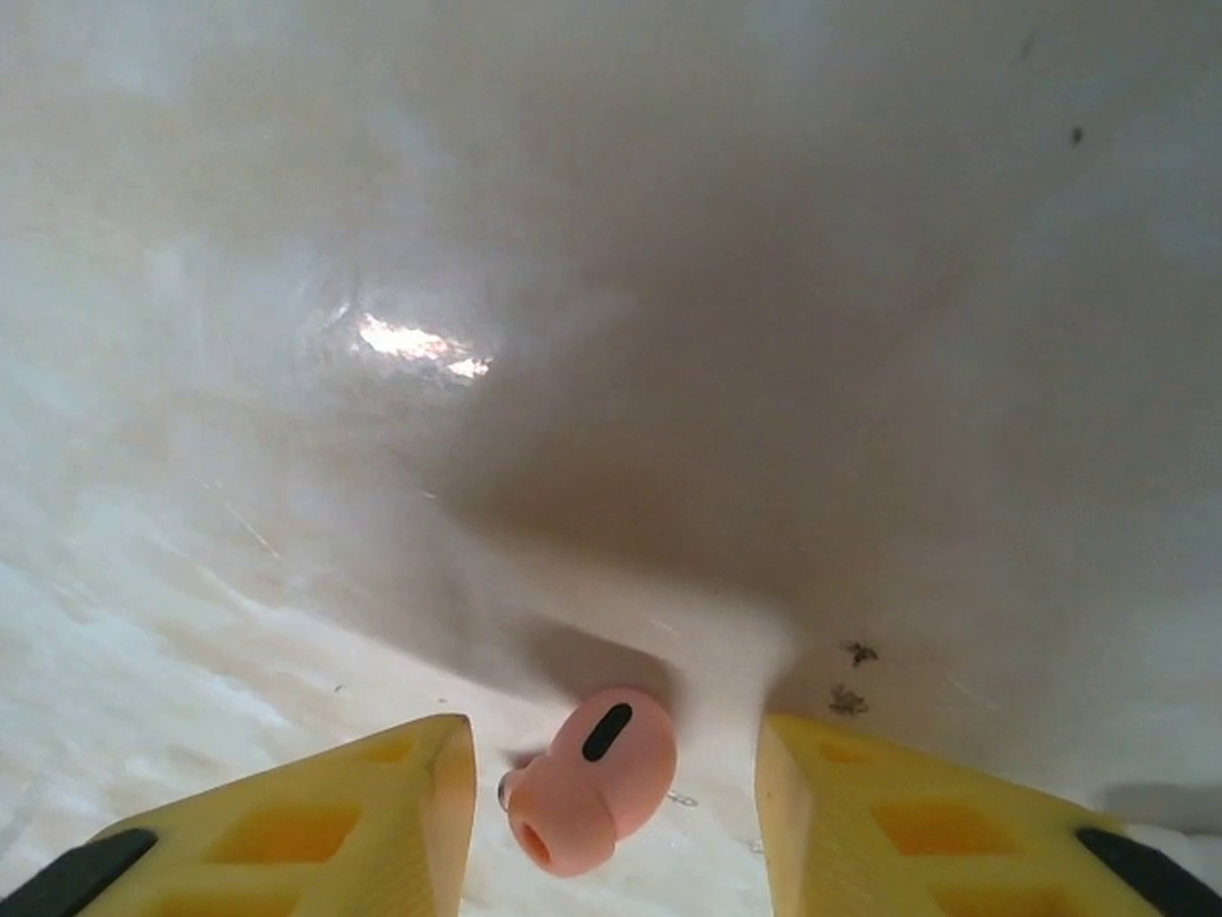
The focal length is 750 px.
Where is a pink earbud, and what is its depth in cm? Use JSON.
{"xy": [604, 774], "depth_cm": 8.4}
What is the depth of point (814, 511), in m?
0.076
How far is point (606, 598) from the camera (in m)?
0.088
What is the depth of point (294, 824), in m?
0.070
